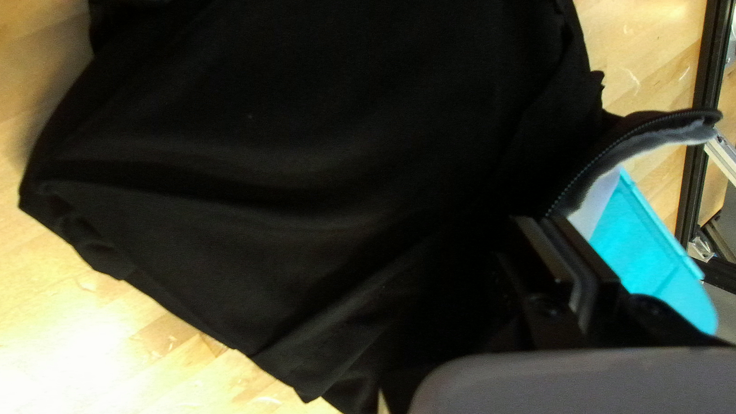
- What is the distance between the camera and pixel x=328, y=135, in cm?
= 17.3
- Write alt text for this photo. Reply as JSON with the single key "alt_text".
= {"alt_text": "Wrist camera view of black fabric spread over a light wooden surface, with a zipper edge and a turquoise object near the gripper."}
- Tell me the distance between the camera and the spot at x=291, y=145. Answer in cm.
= 17.0
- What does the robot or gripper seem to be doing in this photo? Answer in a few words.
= Handling a garment or cloth
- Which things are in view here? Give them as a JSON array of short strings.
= ["black fabric", "zipper", "turquoise object", "light wooden surface", "gripper", "dark metal frame"]
